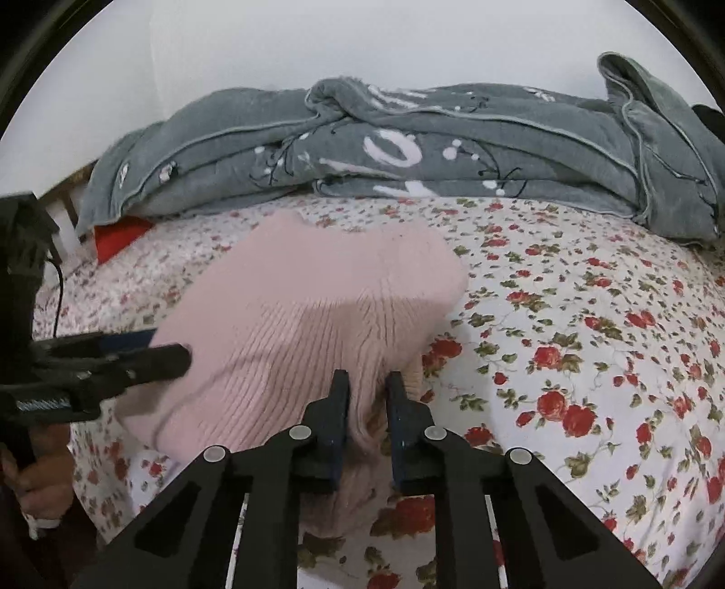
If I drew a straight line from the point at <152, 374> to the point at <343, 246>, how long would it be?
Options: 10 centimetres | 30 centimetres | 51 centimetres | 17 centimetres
17 centimetres
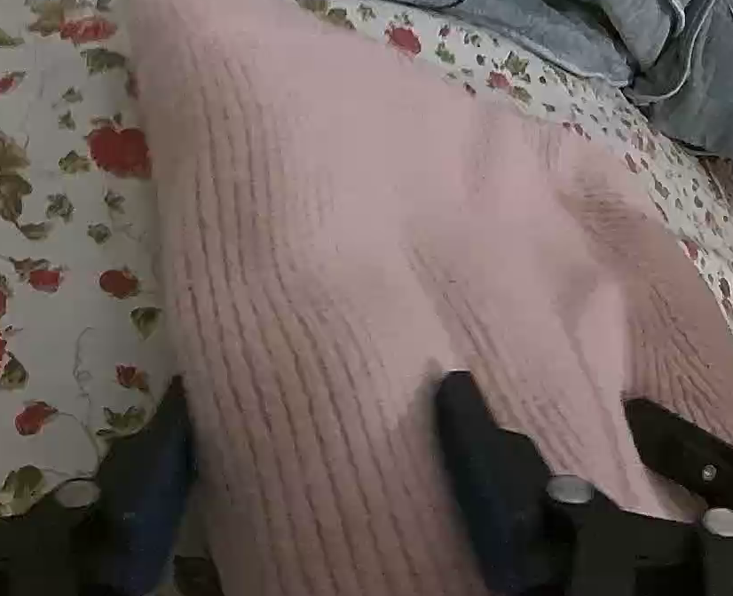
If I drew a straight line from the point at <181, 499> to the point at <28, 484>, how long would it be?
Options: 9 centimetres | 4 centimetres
4 centimetres
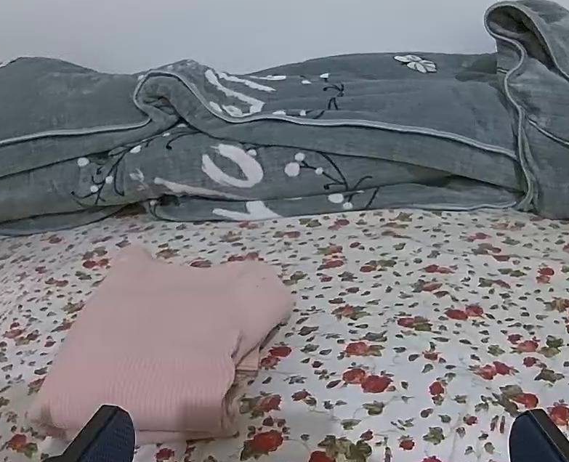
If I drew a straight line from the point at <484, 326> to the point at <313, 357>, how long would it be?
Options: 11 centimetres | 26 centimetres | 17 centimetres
17 centimetres
